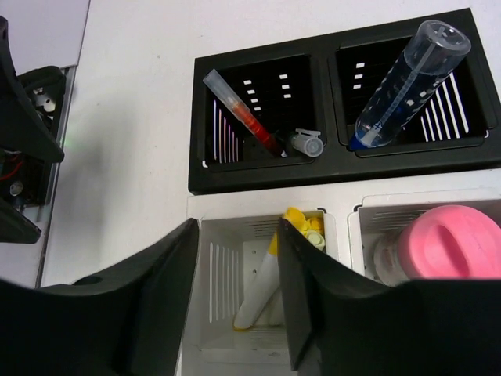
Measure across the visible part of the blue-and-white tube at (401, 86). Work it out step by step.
Physical span ≈ 3.2 cm
Edges: (387, 74), (423, 105)
Span in the image = √((423 − 387)² + (105 − 74)²) = 48 px
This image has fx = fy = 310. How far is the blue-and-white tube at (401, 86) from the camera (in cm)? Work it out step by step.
Distance from the camera = focal length × physical span / span in the image = 310 × 3.2 / 48 = 20.7 cm
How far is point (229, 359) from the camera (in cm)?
16.4
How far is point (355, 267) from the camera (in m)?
0.163
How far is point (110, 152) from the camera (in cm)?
38.7
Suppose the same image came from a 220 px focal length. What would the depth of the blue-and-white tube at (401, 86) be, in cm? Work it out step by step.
Distance from the camera = focal length × physical span / span in the image = 220 × 3.2 / 48 = 14.7 cm
